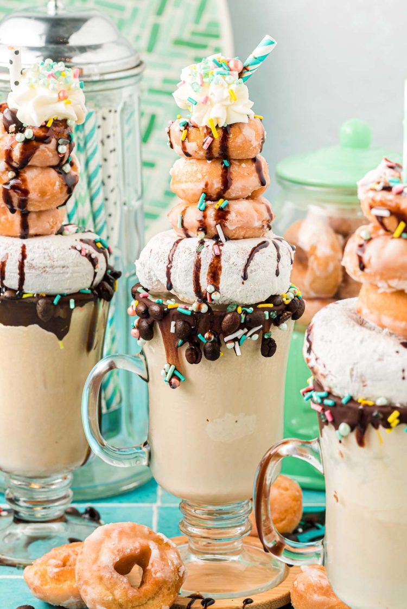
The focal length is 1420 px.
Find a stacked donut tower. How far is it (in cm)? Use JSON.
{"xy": [216, 226], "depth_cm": 68.3}
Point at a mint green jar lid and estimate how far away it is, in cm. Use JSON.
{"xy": [336, 160], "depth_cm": 85.7}
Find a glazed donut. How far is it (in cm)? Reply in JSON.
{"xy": [227, 217], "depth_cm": 68.3}
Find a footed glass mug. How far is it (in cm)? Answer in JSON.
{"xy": [207, 454], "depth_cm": 70.0}
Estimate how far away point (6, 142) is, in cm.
72.2
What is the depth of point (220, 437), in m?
0.70
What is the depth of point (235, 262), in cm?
67.5
